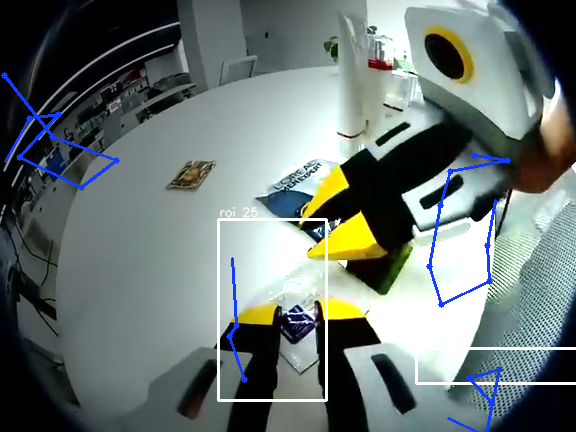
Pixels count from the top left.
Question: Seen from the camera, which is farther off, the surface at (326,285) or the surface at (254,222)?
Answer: the surface at (254,222)

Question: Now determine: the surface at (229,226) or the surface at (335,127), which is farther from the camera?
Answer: the surface at (335,127)

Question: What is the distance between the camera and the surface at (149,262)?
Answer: 15.3 cm

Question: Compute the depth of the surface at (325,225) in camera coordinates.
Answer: 16.5 cm

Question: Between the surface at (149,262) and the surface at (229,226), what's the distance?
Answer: 9.9 cm

